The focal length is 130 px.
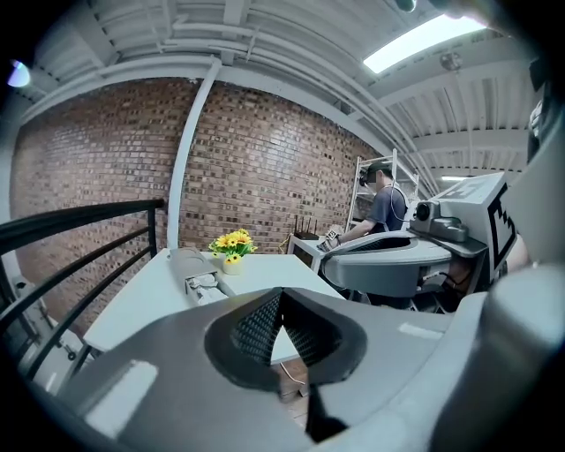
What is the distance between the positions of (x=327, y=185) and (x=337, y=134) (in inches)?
31.10

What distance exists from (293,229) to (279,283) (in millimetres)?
1102

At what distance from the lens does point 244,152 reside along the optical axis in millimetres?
1243

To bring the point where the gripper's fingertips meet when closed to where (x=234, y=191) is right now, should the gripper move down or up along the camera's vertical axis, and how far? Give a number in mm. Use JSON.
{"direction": "up", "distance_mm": 396}

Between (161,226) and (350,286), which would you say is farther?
(161,226)

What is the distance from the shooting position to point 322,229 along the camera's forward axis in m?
1.77

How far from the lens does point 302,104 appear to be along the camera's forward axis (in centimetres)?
133.2

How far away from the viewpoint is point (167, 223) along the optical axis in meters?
1.09

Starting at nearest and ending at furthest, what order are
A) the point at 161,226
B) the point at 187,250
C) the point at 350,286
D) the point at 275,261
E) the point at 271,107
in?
the point at 350,286, the point at 187,250, the point at 275,261, the point at 161,226, the point at 271,107

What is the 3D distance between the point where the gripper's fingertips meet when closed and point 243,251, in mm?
486

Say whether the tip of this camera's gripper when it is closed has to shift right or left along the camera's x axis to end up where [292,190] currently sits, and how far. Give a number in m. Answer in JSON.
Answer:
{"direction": "right", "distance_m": 0.115}

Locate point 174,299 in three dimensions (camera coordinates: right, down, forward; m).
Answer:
(-0.325, 0.226, 0.307)

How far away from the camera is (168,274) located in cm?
40.0

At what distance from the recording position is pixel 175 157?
1.01 meters

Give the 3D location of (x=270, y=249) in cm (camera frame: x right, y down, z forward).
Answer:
(-13.5, 28.9, 154.8)

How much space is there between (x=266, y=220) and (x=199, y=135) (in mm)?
1128

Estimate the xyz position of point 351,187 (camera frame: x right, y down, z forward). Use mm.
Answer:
(1050, -564, 1837)

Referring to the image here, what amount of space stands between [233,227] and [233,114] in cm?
121.1

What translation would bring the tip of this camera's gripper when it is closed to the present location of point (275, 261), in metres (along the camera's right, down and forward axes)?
(-0.043, 0.157, 0.632)

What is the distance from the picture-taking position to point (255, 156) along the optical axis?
1.29m

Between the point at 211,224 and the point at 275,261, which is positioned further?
the point at 211,224

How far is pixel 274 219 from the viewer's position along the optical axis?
1.49 metres

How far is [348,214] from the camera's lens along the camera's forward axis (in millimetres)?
1899

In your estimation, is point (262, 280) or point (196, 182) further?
point (196, 182)

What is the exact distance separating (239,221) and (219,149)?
76.1 cm

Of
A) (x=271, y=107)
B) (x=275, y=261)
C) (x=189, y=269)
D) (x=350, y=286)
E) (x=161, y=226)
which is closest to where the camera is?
(x=350, y=286)

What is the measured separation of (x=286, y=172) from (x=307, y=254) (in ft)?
3.41
